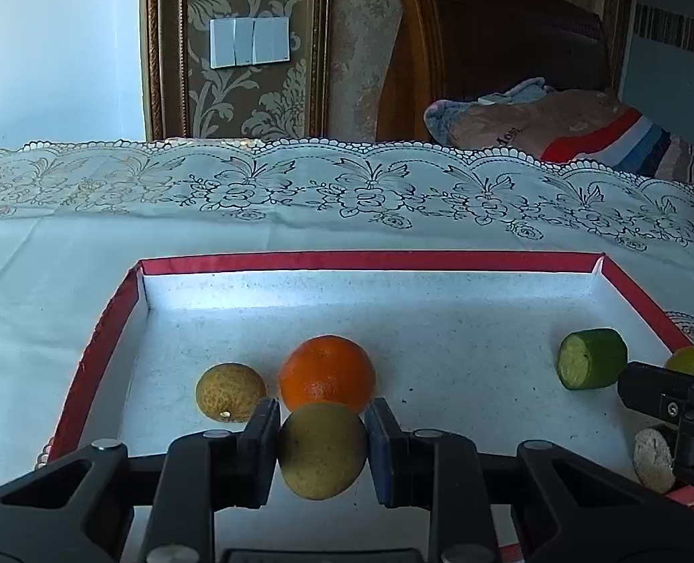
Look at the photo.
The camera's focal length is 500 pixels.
- What is the depth value of the point at x=51, y=174?
- about 477 mm
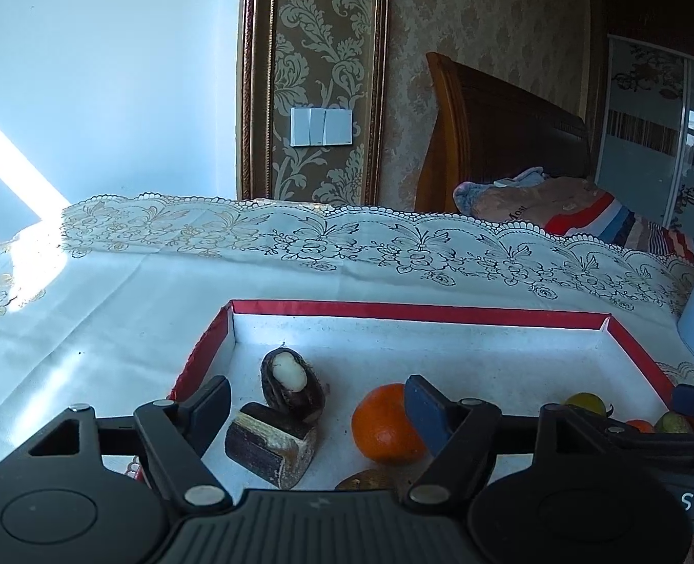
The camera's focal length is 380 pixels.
- What is the depth value of the point at x=292, y=429?
- about 162 mm
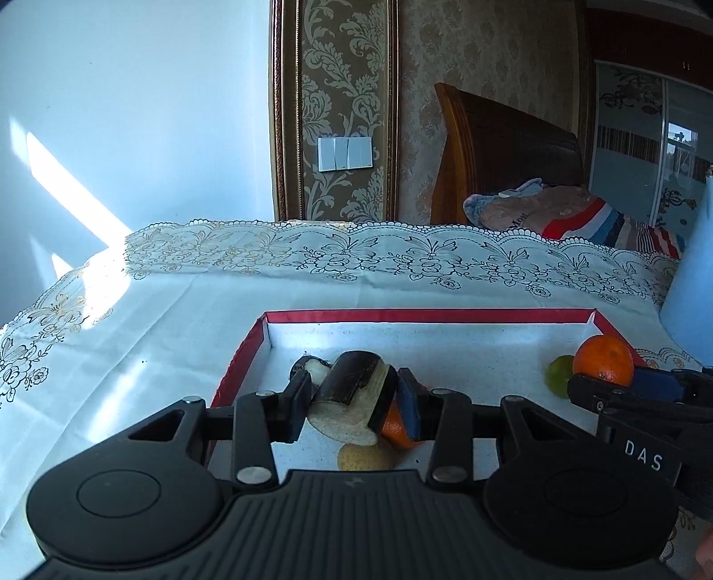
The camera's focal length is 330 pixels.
- What is the depth value of the point at x=395, y=142?
- about 934 mm
